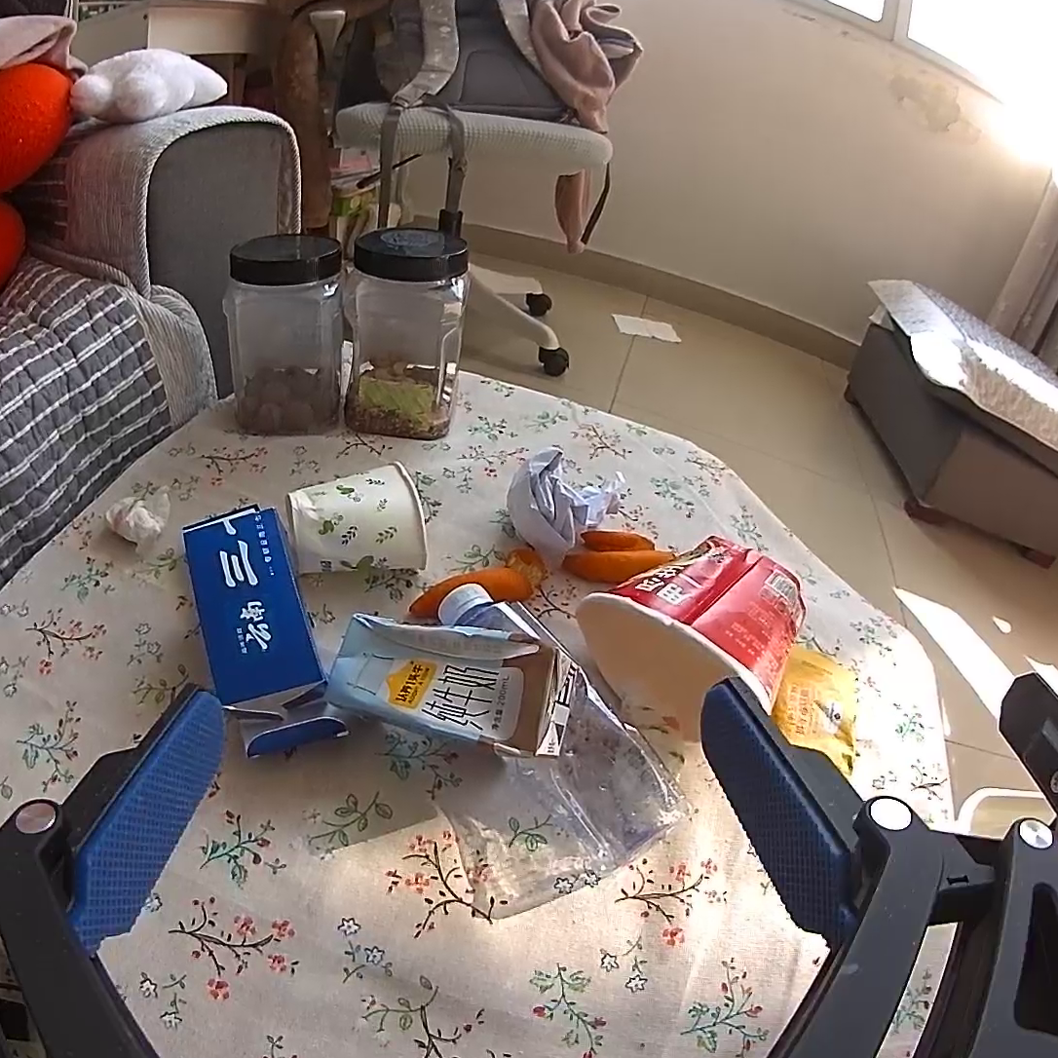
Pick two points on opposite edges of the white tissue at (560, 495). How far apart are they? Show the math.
Real size ≈ 6.2 cm
Opposite edges: (525, 460), (592, 527)
Size in pixels = √((592 − 525)² + (527 − 460)²) = 95 px
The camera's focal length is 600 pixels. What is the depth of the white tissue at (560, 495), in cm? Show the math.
Depth = focal length × real size ÷ size in pixels = 600 × 6.2 ÷ 95 = 39.2 cm
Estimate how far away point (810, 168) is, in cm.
126.7
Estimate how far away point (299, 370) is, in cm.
46.2
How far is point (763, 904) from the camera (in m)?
0.24
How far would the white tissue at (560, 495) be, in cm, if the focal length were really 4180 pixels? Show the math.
Depth = focal length × real size ÷ size in pixels = 4180 × 6.2 ÷ 95 = 272.8 cm
